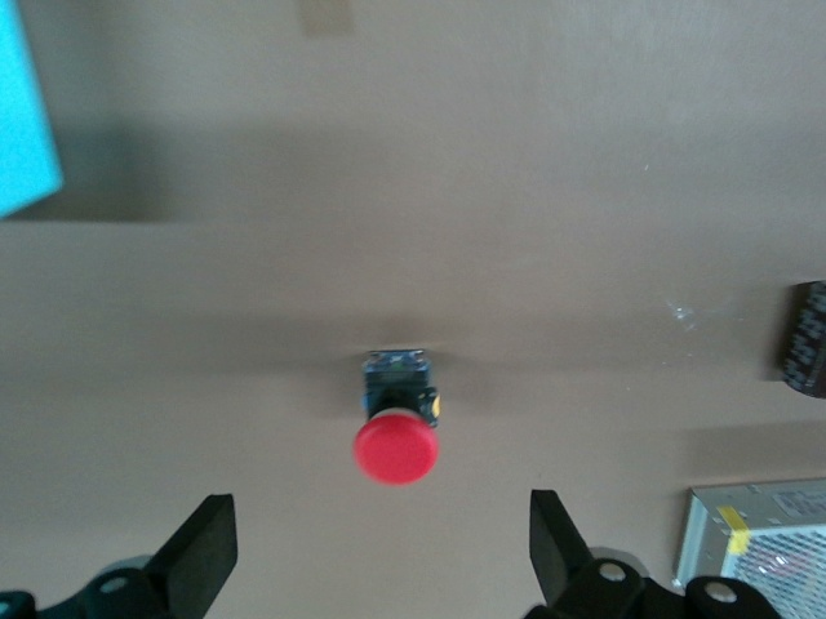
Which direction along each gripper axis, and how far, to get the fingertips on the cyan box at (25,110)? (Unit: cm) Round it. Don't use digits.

left seventeen centimetres, up fifteen centimetres, forward eight centimetres

